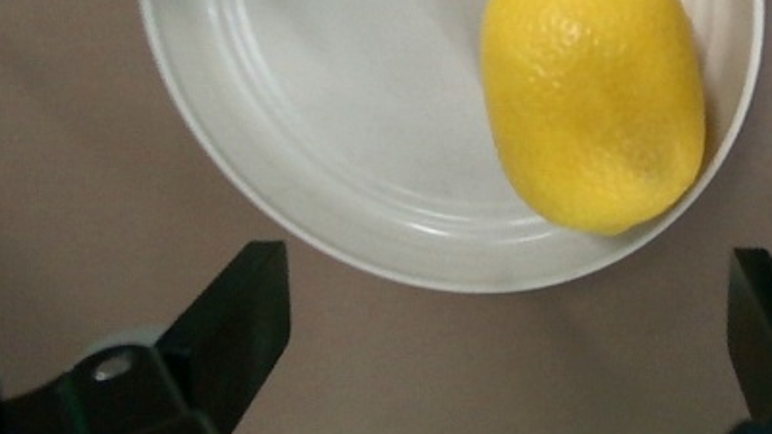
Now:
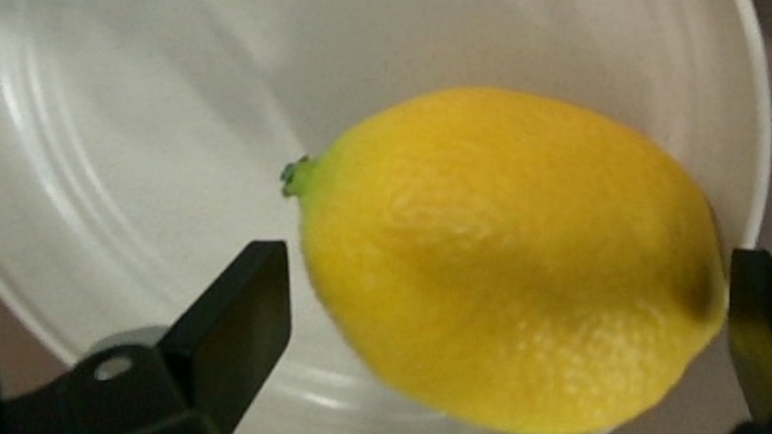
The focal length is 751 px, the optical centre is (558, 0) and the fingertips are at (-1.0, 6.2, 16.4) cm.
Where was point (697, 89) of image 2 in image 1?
out of view
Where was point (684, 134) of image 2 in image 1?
[702, 15]
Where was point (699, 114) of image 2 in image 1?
out of view
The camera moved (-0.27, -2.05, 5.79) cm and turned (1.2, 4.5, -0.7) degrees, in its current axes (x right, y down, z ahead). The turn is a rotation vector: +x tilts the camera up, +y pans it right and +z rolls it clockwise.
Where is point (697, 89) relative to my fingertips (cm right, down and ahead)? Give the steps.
In image 1: out of view, so can't triangulate
Depth by eye ~ 16.2 cm
Right of the camera = (x - centre x) * depth / focal length = (697 - 558) * 16.2 / 751 = 3.0 cm
Down from the camera = (y - centre y) * depth / focal length = (89 - 0) * 16.2 / 751 = 1.9 cm
Offset = (right, down, depth) - fingertips = (3.0, 1.9, 16.2) - (-1.0, 6.2, 16.4) = (4.0, -4.3, -0.2) cm
Between the fingers? no
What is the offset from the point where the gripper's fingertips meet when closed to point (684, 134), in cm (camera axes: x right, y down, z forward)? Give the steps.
In image 1: (702, 15)
Lens distortion: small
With the camera's turn undone = (702, 15) rotated by (-1.2, -4.5, 0.7) degrees = (641, 32)
Parallax in y = 32 - 134 = -102 px
Pixels from centre = 32 - 0 = 32 px
Depth = (focal length * move down - pixels from centre * move ahead) / parallax = (751 * (-2.05) - 32 * 5.79) / (-102) = (-1539.55 - 185.28) / (-102) = -1724.83 / (-102) = 16.9 cm
Right of the camera = (x - centre x) * depth / focal length = (684 - 558) * 16.9 / 751 = 2.8 cm
Down from the camera = (y - centre y) * depth / focal length = (134 - 0) * 16.9 / 751 = 3.0 cm
Offset = (right, down, depth) - fingertips = (2.8, 3.0, 16.9) - (-1.0, 6.2, 16.4) = (3.8, -3.2, 0.5) cm
Between the fingers? no
